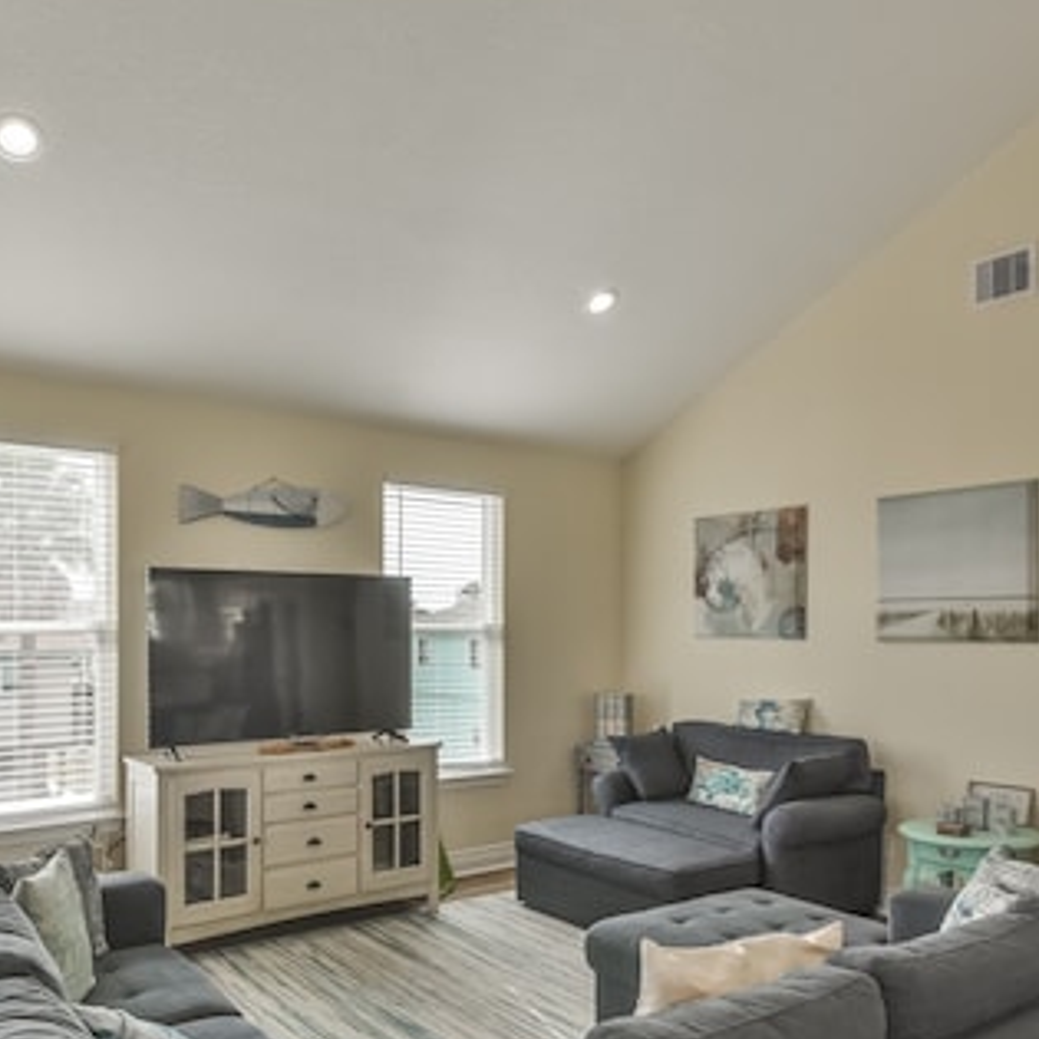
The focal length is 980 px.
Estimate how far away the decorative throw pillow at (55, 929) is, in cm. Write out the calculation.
Edges: (30, 872), (92, 989)
Real size ~ 34.9 cm
Apparent size = sqrt((92 - 30)**2 + (989 - 872)**2) = 132 px
Depth = focal length * real size / apparent size = 980 * 34.9 / 132 = 259.1 cm
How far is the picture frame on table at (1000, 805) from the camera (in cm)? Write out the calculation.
Edges: (964, 802), (1036, 802)
Real size ~ 31.2 cm
Apparent size = 1036 - 964 = 72 px
Depth = focal length * real size / apparent size = 980 * 31.2 / 72 = 424.7 cm
